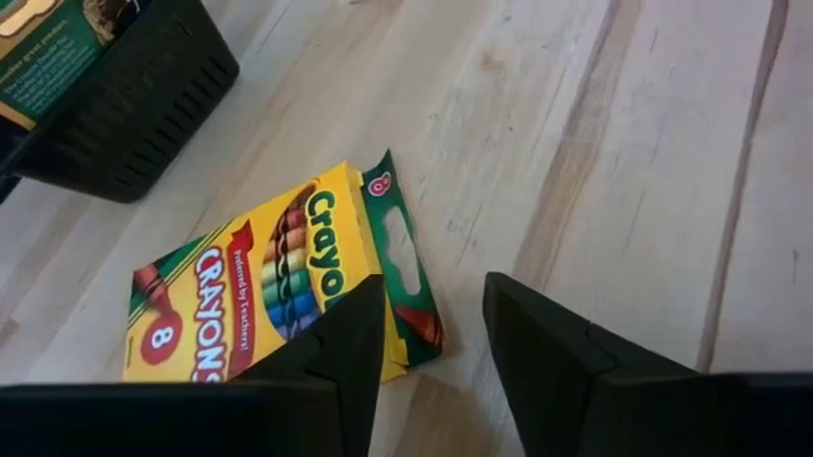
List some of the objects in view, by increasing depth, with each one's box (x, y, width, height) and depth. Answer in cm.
1. yellow crayon box: [123, 152, 319, 230], 13.4 cm
2. black plastic basket: [0, 0, 239, 202], 17.3 cm

